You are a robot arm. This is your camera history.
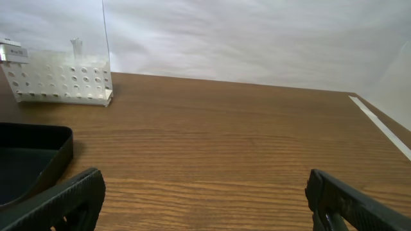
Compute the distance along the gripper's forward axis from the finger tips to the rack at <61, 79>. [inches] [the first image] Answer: 11.8 in.
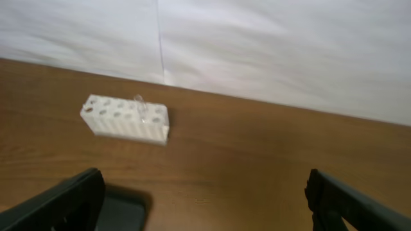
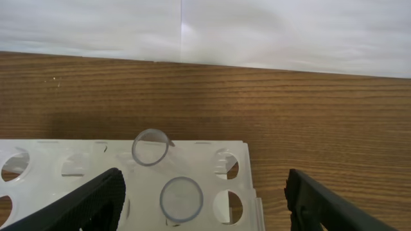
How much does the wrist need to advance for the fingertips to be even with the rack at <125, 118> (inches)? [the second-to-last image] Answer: 11.6 in.
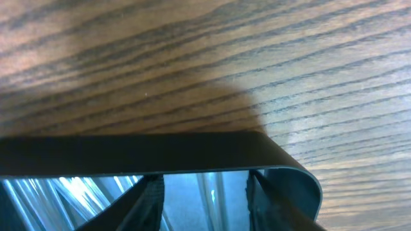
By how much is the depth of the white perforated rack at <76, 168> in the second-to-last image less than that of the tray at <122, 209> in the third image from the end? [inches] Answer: 11.8 in.
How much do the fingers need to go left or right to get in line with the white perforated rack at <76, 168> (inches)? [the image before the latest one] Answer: Left: 3.0 in.
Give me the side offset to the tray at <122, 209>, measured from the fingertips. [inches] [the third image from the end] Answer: Left: 7.1 in.
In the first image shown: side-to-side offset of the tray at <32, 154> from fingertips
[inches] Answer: Left: 10.7 in.
